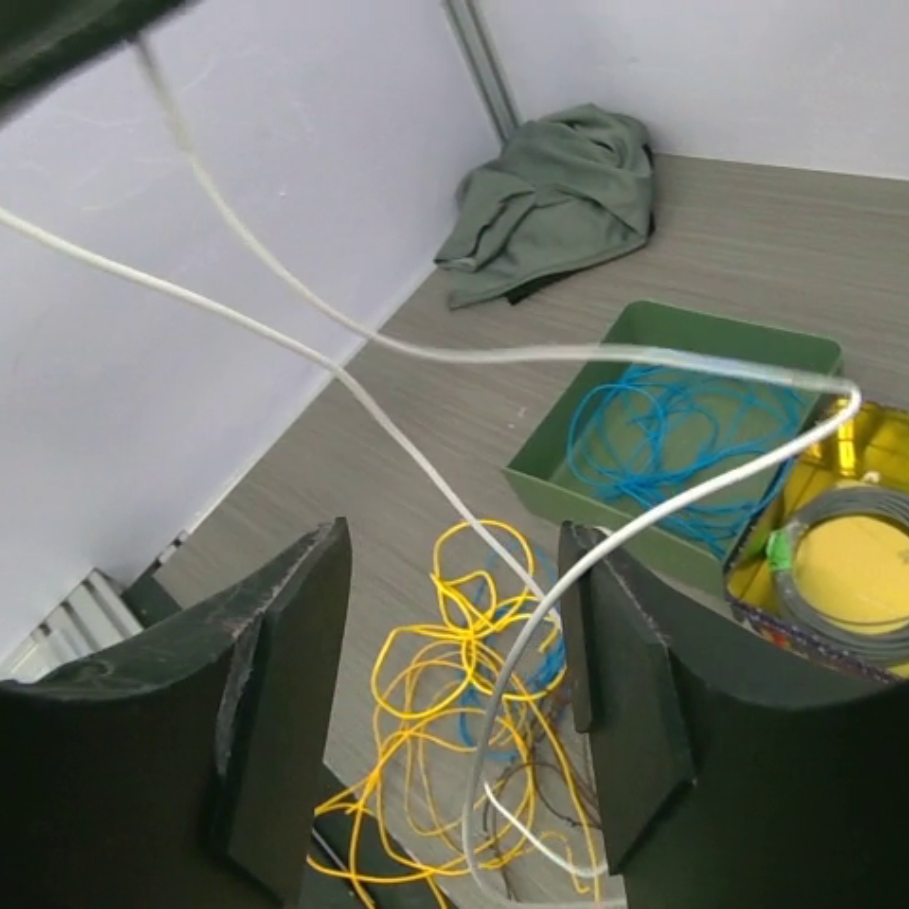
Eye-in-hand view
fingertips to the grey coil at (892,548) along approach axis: 0.18 m
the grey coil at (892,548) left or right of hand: right
